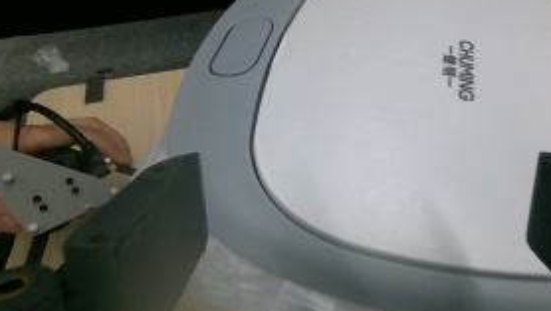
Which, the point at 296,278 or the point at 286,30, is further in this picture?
the point at 286,30

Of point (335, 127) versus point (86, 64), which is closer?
point (335, 127)

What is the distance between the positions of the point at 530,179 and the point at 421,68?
0.061 meters

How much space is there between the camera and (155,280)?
78 mm

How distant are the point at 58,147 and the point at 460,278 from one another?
0.320 m

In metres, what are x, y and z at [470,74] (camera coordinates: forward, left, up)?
(0.164, -0.078, 0.033)

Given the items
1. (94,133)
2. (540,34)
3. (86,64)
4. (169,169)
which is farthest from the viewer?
(86,64)

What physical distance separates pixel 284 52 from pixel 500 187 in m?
0.100

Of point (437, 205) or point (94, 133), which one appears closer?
point (437, 205)

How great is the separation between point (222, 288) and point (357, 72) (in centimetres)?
9.5

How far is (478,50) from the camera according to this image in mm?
172

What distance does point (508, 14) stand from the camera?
0.187 meters

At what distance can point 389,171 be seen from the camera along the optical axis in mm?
140

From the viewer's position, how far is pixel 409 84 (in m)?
0.163

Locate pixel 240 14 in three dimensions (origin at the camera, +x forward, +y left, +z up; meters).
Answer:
(0.206, 0.016, 0.066)

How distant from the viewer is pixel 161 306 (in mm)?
80

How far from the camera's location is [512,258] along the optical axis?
11.9cm

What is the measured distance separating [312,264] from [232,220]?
0.098ft

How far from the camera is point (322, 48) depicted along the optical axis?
181 millimetres

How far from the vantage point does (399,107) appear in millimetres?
156

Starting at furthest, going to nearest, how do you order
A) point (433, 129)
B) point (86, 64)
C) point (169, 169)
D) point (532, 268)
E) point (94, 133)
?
point (86, 64)
point (94, 133)
point (433, 129)
point (532, 268)
point (169, 169)

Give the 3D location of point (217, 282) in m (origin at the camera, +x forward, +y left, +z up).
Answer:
(0.141, 0.018, -0.040)

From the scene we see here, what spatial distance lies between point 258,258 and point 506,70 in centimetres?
12.2
